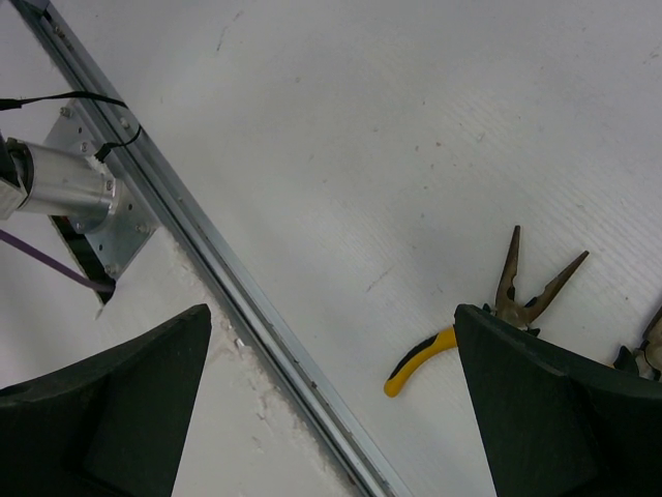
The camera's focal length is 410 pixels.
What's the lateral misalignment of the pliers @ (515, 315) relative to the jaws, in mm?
116 mm right
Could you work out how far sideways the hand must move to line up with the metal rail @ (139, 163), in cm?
19.9 cm left
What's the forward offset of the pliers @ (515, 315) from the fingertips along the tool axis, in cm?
~5.8 cm
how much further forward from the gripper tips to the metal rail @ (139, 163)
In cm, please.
~26.7 cm
